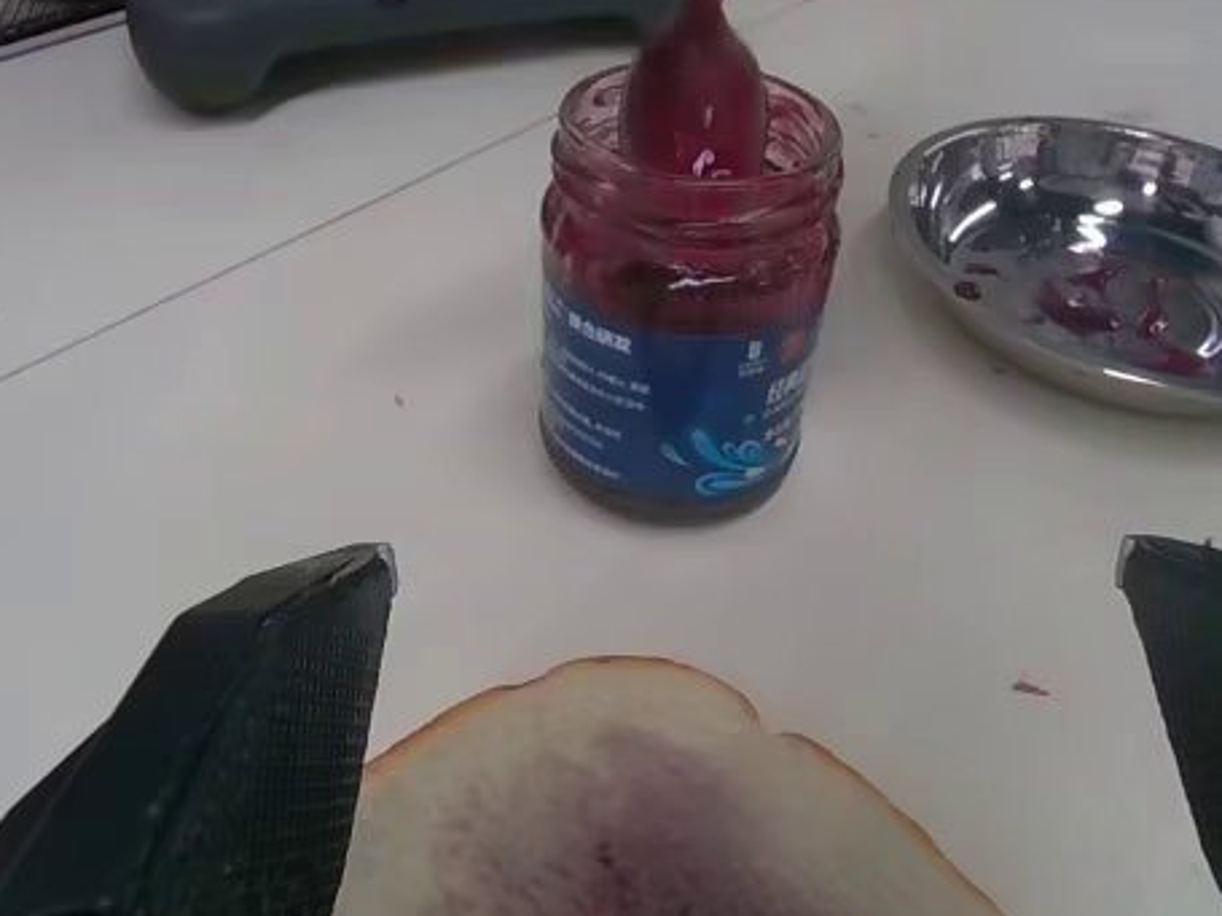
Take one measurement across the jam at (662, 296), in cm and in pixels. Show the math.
Actual span ≈ 5.2 cm
Edge pixels: (544, 290), (820, 306)
Span in pixels = √((820 - 544)² + (306 - 290)²) = 276 px
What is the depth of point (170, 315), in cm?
27.5
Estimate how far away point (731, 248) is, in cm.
18.1
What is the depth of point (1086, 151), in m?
0.34
